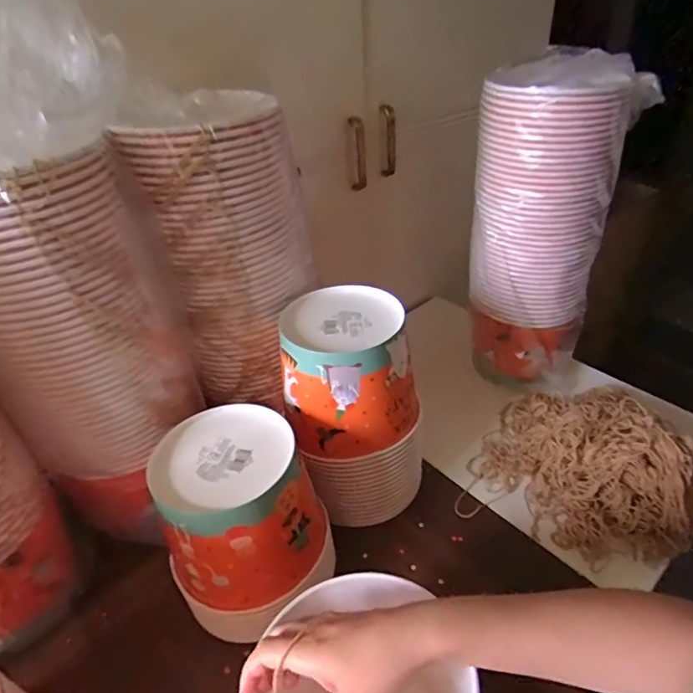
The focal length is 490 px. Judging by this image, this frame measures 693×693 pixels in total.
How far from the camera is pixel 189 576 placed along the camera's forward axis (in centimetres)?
46.4

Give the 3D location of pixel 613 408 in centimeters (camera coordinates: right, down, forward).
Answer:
(36.3, 8.4, 64.5)

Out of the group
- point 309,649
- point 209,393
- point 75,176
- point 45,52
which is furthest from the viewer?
point 209,393

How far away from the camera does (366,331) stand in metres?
0.51

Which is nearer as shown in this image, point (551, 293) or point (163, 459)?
point (163, 459)

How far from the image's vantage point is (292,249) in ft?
1.78

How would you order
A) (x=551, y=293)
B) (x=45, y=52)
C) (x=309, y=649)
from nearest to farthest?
(x=309, y=649), (x=45, y=52), (x=551, y=293)

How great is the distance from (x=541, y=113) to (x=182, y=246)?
1.311 feet

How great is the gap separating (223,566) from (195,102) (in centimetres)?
42.9

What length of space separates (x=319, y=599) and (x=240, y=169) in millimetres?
377

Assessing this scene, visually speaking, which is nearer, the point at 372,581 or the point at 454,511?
the point at 372,581

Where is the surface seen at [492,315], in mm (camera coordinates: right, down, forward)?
(215, -45, 709)

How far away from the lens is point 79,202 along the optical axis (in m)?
0.40

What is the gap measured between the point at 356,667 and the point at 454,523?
315 mm

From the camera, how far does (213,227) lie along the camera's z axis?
47.7cm

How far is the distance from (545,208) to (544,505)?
364 millimetres

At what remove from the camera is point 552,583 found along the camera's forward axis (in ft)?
1.73

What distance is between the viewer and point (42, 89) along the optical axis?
0.41 m

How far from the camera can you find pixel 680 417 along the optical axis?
2.397ft

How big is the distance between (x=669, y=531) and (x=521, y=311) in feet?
1.07

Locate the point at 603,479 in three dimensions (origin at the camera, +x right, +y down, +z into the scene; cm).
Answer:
(31.5, 16.3, 57.8)

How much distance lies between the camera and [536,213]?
0.60 meters
